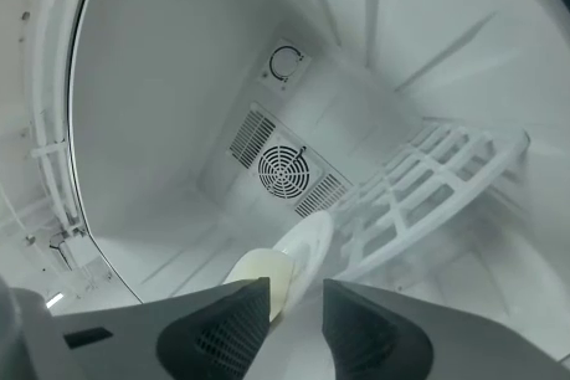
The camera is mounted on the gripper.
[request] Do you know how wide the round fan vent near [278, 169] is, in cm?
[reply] About 8.0 centimetres, judging by the image.
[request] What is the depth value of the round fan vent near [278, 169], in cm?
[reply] Estimated at 26.8 centimetres.
